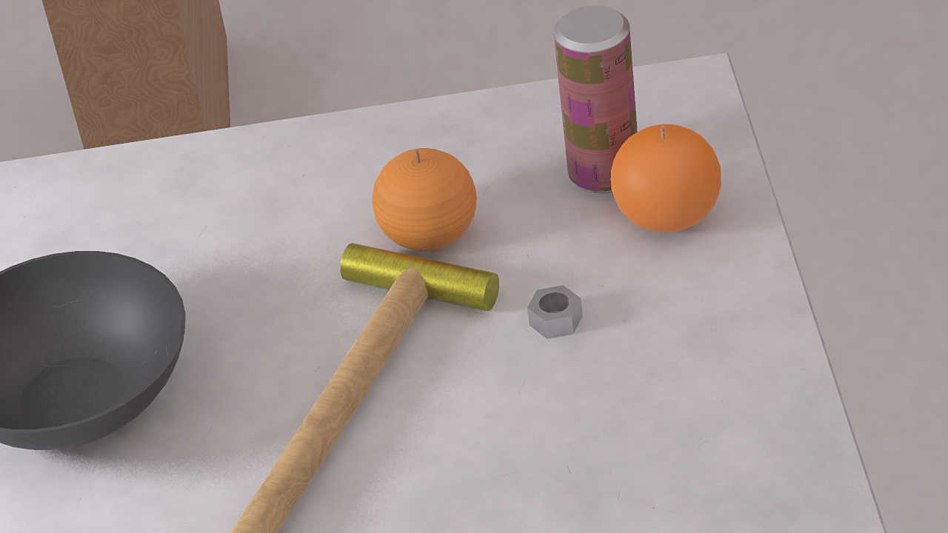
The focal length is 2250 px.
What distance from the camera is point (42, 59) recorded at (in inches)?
134.52

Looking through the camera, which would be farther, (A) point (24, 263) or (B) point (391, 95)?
(B) point (391, 95)

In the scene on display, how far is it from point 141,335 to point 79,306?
0.054 m

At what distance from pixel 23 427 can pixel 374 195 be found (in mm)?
290

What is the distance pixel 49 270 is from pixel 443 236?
27.4 centimetres

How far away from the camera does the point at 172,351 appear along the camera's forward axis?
57.97 inches

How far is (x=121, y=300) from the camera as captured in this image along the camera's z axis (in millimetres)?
1559

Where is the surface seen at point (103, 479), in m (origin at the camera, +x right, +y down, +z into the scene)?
(-0.242, 0.139, 1.471)

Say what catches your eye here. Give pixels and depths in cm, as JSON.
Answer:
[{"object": "nut", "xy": [552, 303], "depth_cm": 154.2}, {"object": "bowl", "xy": [83, 346], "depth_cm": 156.2}]

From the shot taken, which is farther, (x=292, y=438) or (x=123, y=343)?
(x=123, y=343)

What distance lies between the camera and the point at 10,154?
3246 mm

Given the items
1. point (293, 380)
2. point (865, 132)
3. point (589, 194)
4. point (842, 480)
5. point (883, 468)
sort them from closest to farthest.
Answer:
1. point (842, 480)
2. point (293, 380)
3. point (589, 194)
4. point (883, 468)
5. point (865, 132)

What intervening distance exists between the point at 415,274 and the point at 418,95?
1716 mm

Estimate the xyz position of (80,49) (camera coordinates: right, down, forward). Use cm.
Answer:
(-48.4, -26.7, 277.2)

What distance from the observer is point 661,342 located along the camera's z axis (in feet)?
4.960

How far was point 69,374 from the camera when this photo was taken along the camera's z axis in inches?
60.79

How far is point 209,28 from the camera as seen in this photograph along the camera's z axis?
10.317 ft

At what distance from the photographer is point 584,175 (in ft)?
5.329
